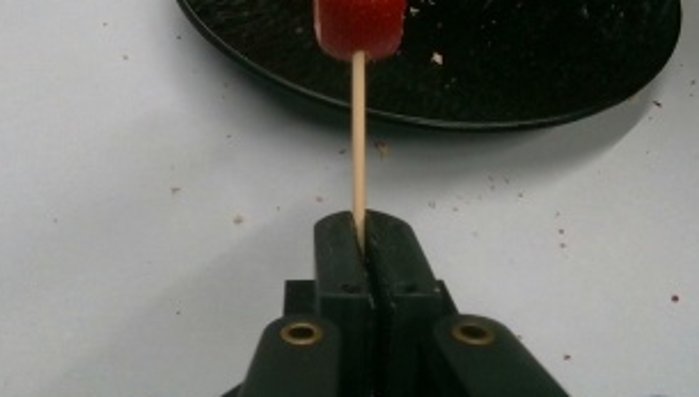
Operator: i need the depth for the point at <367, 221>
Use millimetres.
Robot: 104
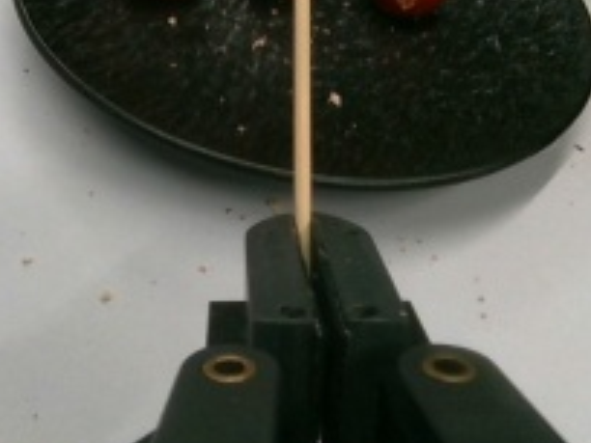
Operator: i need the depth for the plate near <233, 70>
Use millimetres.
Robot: 207
